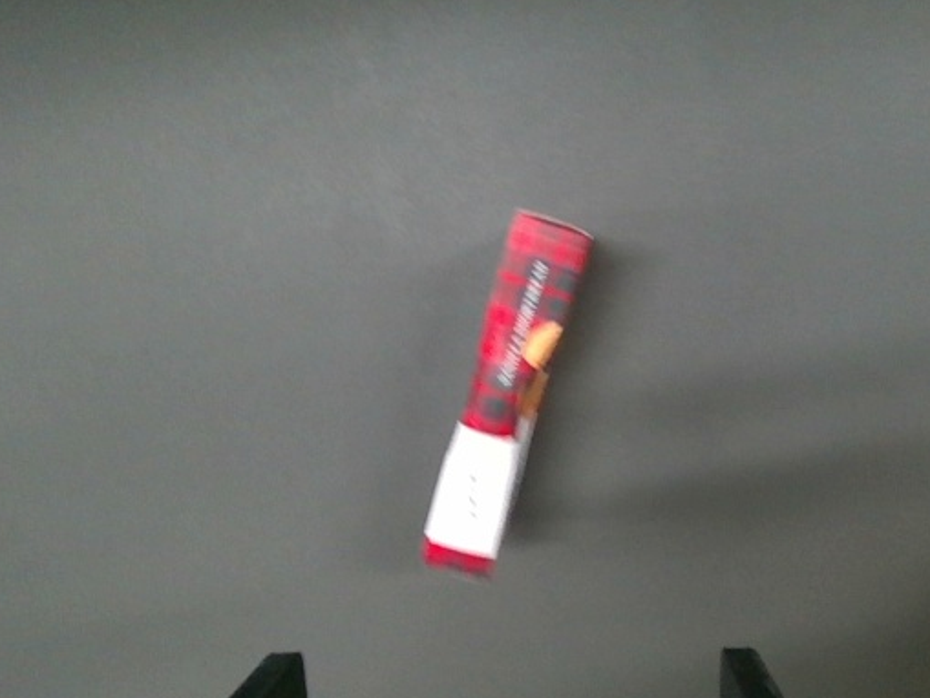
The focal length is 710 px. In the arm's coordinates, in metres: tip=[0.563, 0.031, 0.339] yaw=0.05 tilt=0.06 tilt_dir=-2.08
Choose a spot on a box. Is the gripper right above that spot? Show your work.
Box: at (507, 393)
Where the gripper would land: (556, 397)
Error right in the image: about -0.023 m
Error up in the image: about 0.021 m
Image right, in the arm's axes = (cos(yaw), sin(yaw)) = (cos(0.05), sin(0.05)) = (0.999, 0.050)
Image up, in the arm's axes = (-sin(yaw), cos(yaw)) = (-0.050, 0.999)
Move = error right * image right + error up * image up = -0.023 * (0.999, 0.050) + 0.021 * (-0.050, 0.999) = (-0.024, 0.020) m
Goal = tip + move = (0.563, 0.031) + (-0.024, 0.020) = (0.539, 0.051) m
Distance to move = sqrt((-0.024)^2 + 0.020^2) = 0.031 m
Lined up (within 0.02 m)? 0.031 >= 0.02, so no
